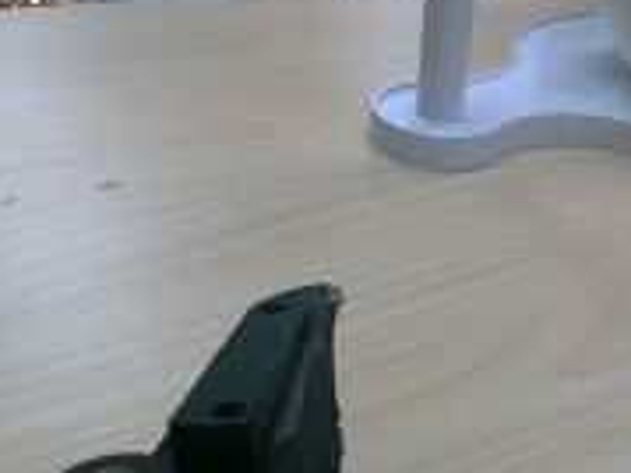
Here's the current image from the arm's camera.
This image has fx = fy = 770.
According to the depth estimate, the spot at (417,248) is 26.6 cm from the camera.
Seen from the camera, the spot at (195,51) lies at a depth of 41.1 cm.
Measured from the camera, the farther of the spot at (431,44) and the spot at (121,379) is the spot at (431,44).
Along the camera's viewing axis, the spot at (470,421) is 19.9 cm out.
